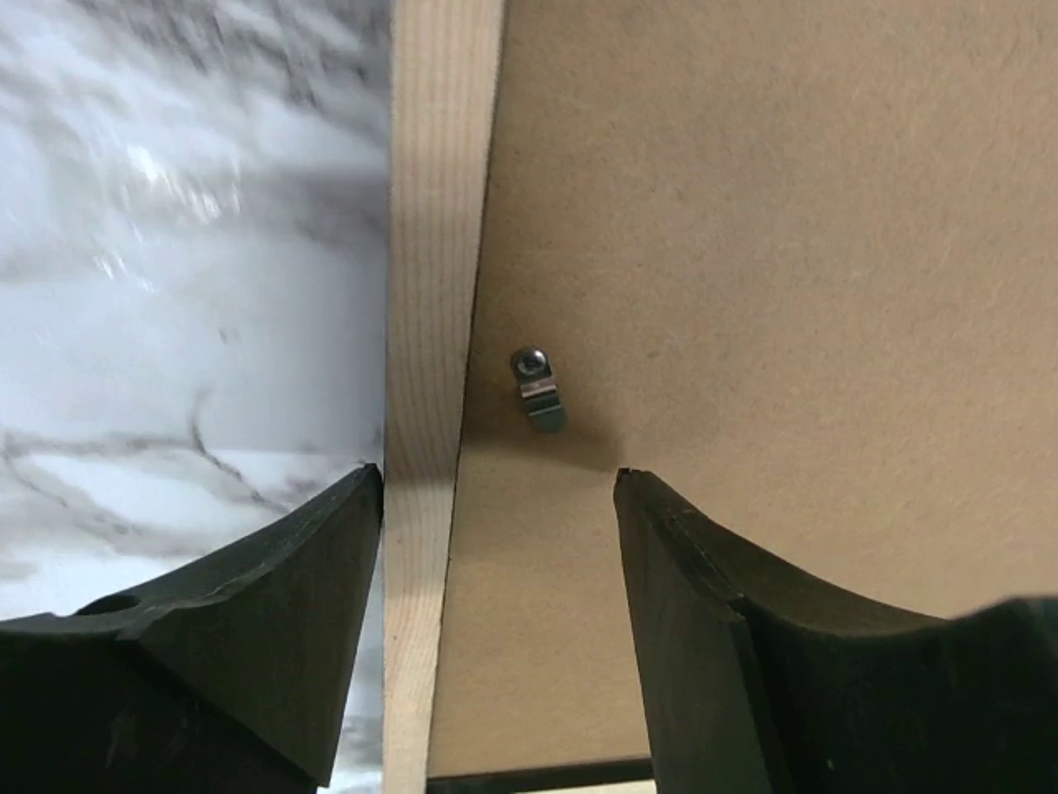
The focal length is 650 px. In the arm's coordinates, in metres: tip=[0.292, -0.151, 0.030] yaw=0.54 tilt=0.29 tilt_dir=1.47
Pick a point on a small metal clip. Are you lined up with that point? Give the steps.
Small metal clip: pixel (536, 392)
Where the gripper would land: (499, 458)
Error right in the picture ≈ 0.008 m
Error up in the picture ≈ 0.020 m
Picture right, in the arm's axes = (cos(yaw), sin(yaw)) = (cos(0.54), sin(0.54)) = (0.858, 0.514)
Picture up, in the arm's axes = (-sin(yaw), cos(yaw)) = (-0.514, 0.858)
Move = error right × picture right + error up × picture up = 0.008 × (0.858, 0.514) + 0.020 × (-0.514, 0.858) = (-0.003, 0.021) m
Goal = tip + move = (0.292, -0.151) + (-0.003, 0.021) = (0.289, -0.130) m
Distance to move = √((-0.003)² + 0.021²) = 0.021 m
Lined up (within 0.02 m)? 0.021 ≥ 0.02, so no
